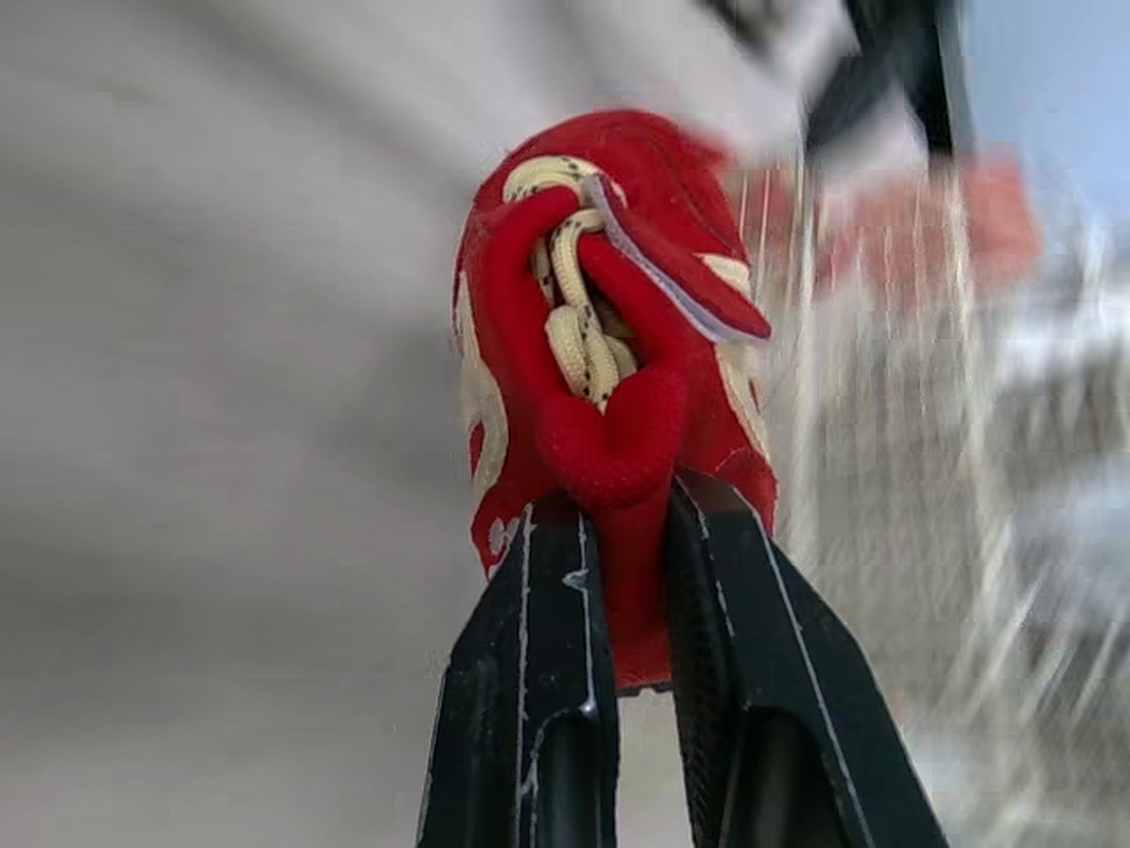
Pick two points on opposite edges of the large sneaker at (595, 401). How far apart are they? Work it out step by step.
True span: about 5.2 cm
Edges: (464, 412), (756, 389)
Apparent span = sqrt((756 - 464)^2 + (412 - 389)^2) = 293 px
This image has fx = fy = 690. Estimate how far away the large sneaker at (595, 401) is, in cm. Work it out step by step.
Depth = focal length * true span / apparent span = 690 * 5.2 / 293 = 12.2 cm
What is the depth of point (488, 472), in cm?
11.2
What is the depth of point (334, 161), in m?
0.24
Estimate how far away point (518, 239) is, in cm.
11.8
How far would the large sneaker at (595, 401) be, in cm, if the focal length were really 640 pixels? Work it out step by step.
Depth = focal length * true span / apparent span = 640 * 5.2 / 293 = 11.4 cm
